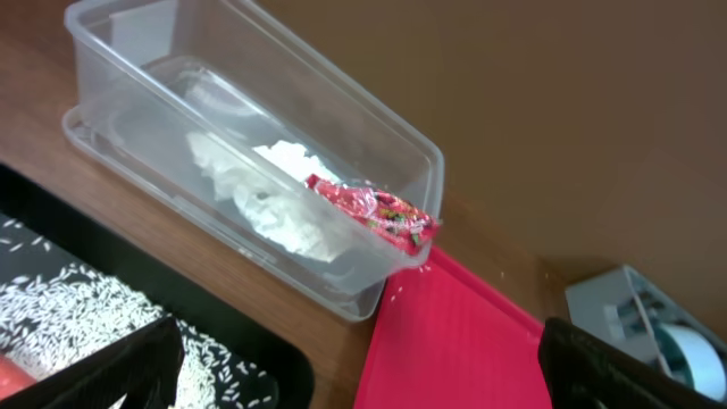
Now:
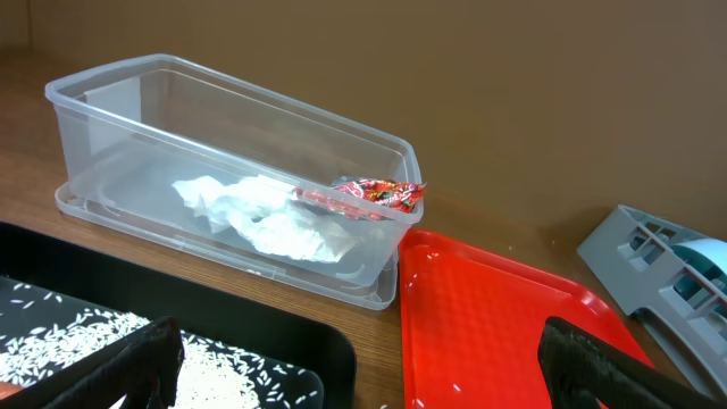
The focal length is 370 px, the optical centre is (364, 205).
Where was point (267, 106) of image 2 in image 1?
[307, 67]
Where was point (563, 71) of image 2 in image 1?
[633, 120]
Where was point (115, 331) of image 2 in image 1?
[95, 295]
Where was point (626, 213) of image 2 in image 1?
[628, 276]
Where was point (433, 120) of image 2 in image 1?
[476, 123]
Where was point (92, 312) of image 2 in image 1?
[77, 269]
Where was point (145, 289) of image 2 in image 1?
[132, 263]
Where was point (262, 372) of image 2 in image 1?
[226, 367]
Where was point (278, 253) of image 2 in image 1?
[274, 240]
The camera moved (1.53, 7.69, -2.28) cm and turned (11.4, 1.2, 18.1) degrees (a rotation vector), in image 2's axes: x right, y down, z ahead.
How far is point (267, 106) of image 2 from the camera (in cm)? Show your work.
Match in image 1: (307, 67)
Lens distortion: small
Without the rotation = (307, 67) rotated by (-11.4, -1.2, -18.1) degrees = (275, 169)
Shift in y = 169 - 106 = 63 px
Pixels from centre = 169 - 205 = -36 px
Depth = (focal length * move down - pixels from centre * move ahead) / shift = (370 * 7.69 - (-36) * (-2.28)) / 63 = (2845.3 - 82.08) / 63 = 2763.22 / 63 = 43.9 cm
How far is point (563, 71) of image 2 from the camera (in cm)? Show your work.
Match in image 1: (633, 120)
Lens distortion: small
Without the rotation = (633, 120) rotated by (-11.4, -1.2, -18.1) degrees = (584, 122)
Shift in y = 122 - 71 = 51 px
Pixels from centre = 122 - 205 = -83 px
Depth = (focal length * move down - pixels from centre * move ahead) / shift = (370 * 7.69 - (-83) * (-2.28)) / 51 = (2845.3 - 189.24) / 51 = 2656.06 / 51 = 52.1 cm
